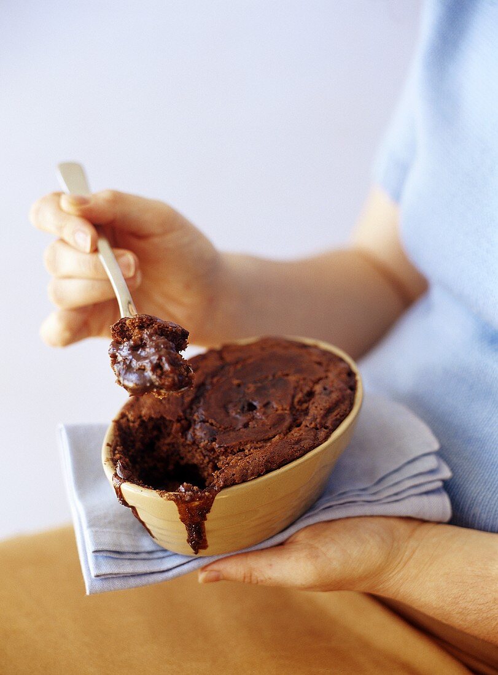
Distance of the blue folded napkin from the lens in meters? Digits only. 0.664
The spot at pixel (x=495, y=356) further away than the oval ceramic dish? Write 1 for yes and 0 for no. 1
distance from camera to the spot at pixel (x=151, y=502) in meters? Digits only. 0.576
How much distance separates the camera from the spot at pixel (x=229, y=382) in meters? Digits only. 0.678
